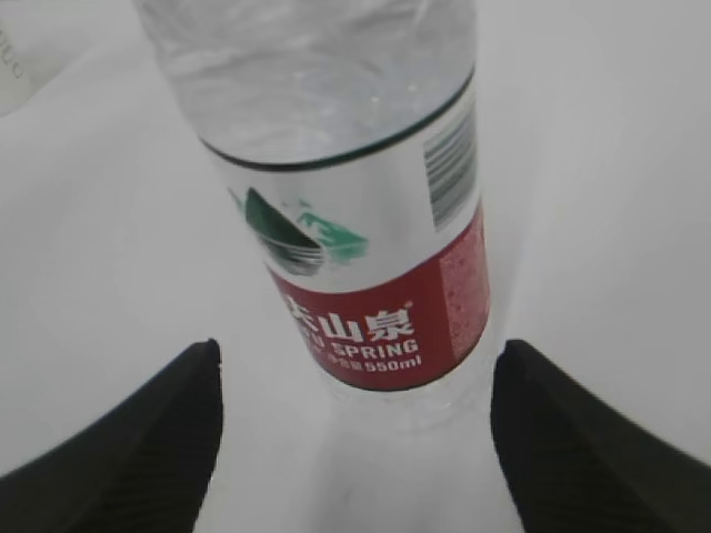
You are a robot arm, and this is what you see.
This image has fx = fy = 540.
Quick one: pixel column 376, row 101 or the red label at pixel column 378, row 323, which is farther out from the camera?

It's the red label at pixel column 378, row 323.

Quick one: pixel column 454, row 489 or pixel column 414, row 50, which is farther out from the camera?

It's pixel column 454, row 489.

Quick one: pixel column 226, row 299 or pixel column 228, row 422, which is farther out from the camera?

It's pixel column 226, row 299.

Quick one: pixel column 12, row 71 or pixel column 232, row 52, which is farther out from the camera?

It's pixel column 12, row 71.

